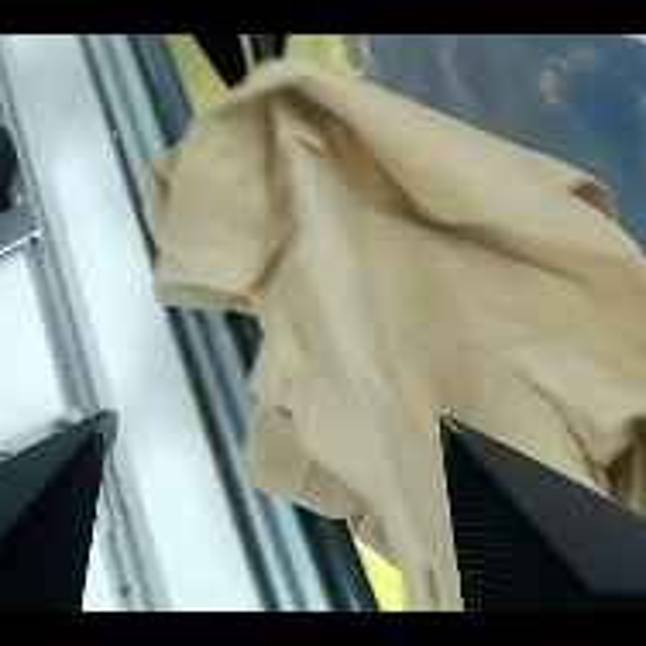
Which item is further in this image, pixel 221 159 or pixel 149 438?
pixel 149 438

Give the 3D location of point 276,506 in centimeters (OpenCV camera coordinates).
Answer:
(-3.2, 12.7, 53.8)

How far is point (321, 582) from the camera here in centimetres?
51.1

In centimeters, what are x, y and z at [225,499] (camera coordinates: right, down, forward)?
(-6.9, 12.6, 55.1)

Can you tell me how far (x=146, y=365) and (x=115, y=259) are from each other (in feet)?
0.34

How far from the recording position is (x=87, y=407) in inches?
23.93

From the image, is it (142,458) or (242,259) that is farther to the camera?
(142,458)

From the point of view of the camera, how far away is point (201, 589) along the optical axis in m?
0.53

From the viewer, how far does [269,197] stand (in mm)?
413

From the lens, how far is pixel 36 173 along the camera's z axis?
0.70 metres

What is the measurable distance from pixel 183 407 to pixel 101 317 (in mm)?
113

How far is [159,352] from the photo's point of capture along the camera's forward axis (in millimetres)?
607

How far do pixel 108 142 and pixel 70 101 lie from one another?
2.65 inches

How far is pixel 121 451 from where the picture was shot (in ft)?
1.92

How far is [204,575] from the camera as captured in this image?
536mm

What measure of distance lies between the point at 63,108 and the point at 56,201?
9.5 cm

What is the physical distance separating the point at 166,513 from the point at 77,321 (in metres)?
0.18

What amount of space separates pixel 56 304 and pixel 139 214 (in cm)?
10.2

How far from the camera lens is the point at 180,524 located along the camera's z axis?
55.3 centimetres

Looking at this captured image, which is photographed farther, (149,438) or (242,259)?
(149,438)

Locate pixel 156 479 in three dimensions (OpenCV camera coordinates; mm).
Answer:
(-123, 116, 571)
